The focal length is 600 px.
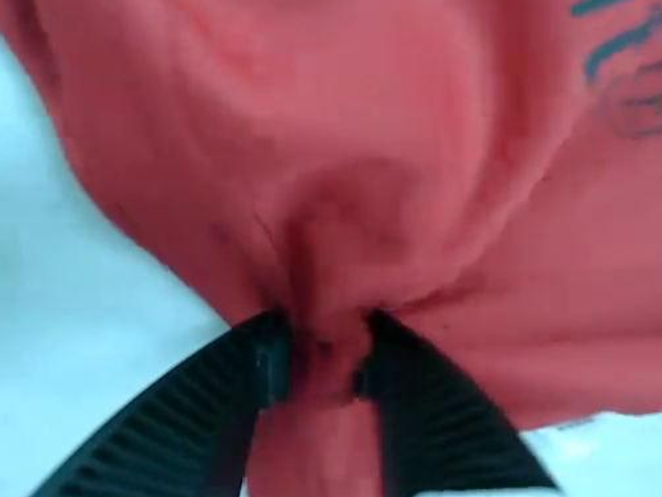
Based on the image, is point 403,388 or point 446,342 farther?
point 446,342

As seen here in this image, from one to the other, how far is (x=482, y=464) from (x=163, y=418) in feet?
0.161

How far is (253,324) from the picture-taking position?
0.122 m

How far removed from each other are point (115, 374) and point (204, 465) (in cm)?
4.1

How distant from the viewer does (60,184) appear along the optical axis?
101mm

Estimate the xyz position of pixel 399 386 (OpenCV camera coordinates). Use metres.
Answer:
(0.012, 0.024, 0.105)

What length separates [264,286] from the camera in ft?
0.408

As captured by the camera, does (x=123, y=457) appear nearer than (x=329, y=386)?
Yes

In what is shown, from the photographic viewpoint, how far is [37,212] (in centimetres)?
10.3

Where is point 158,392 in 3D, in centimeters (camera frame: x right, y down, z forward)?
(-2.9, 2.4, 10.0)

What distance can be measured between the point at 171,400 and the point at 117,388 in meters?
0.029

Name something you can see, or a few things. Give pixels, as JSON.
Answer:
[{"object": "red shirt", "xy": [423, 125]}]

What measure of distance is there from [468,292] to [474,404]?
0.121ft

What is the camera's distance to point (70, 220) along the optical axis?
0.104 m

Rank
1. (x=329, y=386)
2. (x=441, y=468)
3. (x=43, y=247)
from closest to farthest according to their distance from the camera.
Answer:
1. (x=441, y=468)
2. (x=43, y=247)
3. (x=329, y=386)

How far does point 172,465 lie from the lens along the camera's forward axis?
87mm

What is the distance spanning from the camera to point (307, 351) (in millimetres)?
128

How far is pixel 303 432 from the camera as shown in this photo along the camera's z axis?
13.3 cm
